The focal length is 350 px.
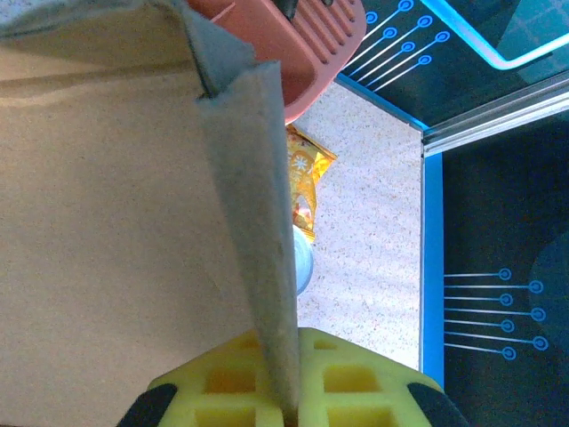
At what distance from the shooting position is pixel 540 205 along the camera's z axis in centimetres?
49.4

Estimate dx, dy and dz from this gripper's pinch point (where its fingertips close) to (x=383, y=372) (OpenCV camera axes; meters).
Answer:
(0.018, -0.005, -0.026)

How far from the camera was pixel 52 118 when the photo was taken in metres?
0.152

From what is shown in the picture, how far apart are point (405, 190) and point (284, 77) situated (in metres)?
0.411

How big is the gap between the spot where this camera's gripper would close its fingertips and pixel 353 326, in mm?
377

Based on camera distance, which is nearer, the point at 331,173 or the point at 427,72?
the point at 331,173

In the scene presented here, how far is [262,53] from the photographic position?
0.610 ft

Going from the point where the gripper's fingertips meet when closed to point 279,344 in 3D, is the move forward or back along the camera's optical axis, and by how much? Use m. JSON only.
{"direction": "back", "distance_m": 0.033}

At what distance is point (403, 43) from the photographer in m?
0.459

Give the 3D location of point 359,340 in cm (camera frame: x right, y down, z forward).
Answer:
(9.5, 15.8, 44.7)

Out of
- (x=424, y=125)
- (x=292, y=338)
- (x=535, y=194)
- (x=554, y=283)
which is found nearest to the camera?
(x=292, y=338)

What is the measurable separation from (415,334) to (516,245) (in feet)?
0.644

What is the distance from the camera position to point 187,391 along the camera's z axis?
6.1 cm

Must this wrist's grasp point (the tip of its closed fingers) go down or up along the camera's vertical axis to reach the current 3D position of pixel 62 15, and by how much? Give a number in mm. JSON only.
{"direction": "up", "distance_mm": 110}

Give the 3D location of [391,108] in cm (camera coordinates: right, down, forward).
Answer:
(17.5, -17.9, 57.4)

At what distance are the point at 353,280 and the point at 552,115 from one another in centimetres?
38.7

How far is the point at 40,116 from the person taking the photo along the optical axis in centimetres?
15.2

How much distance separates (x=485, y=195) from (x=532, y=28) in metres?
0.243

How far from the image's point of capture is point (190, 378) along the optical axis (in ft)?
0.215

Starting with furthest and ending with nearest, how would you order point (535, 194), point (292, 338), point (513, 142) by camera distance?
1. point (513, 142)
2. point (535, 194)
3. point (292, 338)

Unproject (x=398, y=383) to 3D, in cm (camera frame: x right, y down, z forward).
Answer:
(2.1, 3.0, 6.3)

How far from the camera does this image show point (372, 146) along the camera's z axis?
1.719 ft

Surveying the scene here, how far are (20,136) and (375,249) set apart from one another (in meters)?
0.425

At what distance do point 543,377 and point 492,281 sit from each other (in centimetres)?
13.5

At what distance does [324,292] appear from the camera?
42.7 centimetres

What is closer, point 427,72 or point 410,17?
point 410,17

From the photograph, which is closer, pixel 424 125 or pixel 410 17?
pixel 410 17
